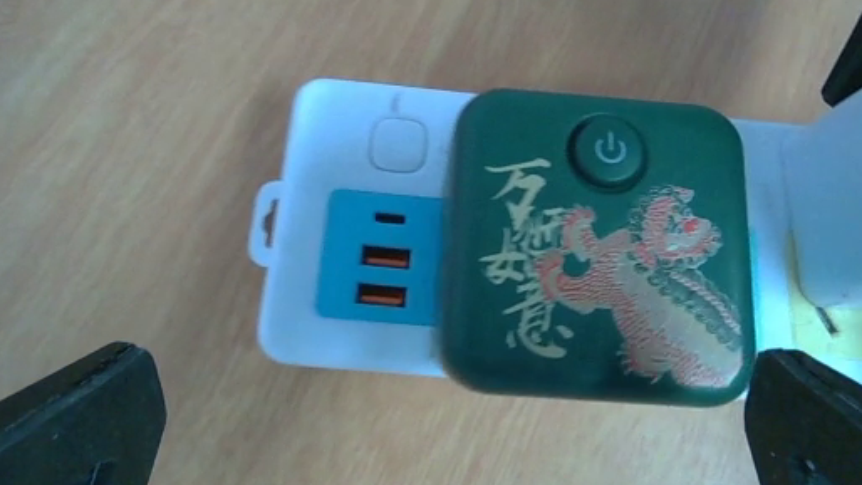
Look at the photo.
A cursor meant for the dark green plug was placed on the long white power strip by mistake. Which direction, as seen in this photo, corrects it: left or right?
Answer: right
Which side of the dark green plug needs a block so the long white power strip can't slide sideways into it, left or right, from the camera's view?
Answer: left
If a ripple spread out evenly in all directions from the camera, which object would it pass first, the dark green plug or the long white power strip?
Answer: the dark green plug
